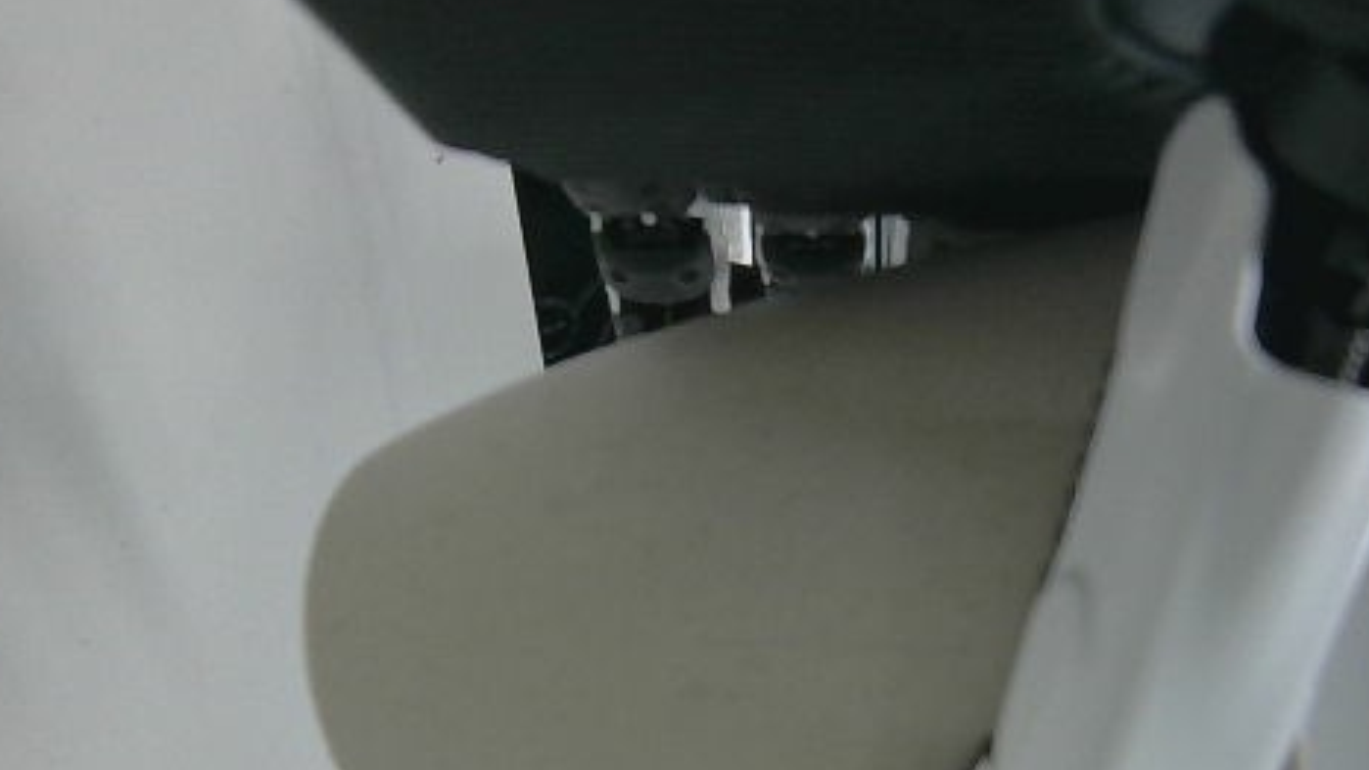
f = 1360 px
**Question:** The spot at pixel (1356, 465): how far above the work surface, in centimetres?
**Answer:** 27.7 centimetres

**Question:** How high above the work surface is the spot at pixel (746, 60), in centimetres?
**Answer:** 24.1 centimetres

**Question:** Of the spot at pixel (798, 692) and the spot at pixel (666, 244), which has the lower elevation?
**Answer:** the spot at pixel (666, 244)

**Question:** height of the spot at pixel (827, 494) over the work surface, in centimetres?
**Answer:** 24.3 centimetres

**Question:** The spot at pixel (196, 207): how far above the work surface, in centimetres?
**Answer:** 0.0 centimetres

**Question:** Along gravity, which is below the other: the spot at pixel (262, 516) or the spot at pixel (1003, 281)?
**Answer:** the spot at pixel (262, 516)

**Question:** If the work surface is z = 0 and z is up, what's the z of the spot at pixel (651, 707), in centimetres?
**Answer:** 22.9 centimetres

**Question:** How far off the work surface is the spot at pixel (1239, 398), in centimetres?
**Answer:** 27.1 centimetres

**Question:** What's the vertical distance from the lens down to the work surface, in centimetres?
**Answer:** 26.2 centimetres

